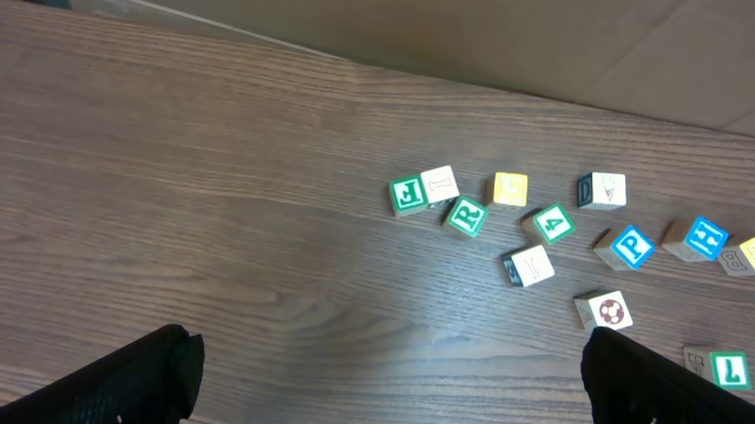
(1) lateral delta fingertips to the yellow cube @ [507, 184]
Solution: right: 12.0 centimetres
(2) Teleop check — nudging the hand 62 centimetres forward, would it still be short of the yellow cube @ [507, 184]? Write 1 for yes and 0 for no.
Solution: 0
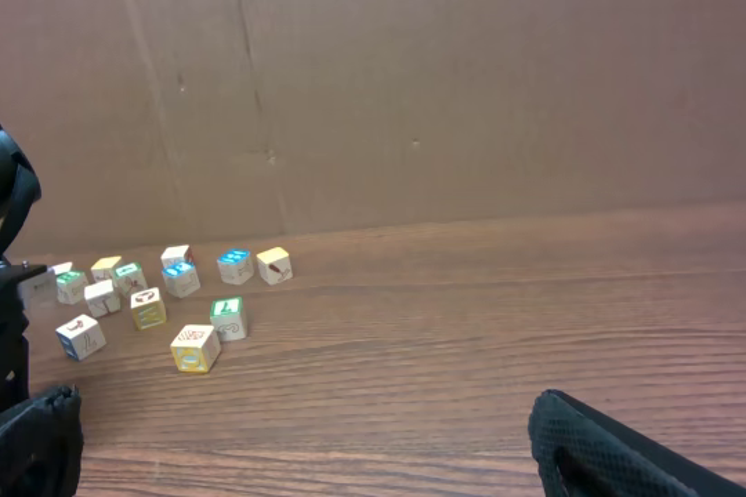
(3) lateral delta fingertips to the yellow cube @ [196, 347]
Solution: left: 10.6 centimetres
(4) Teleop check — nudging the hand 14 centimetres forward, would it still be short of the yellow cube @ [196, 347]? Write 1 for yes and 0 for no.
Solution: 1
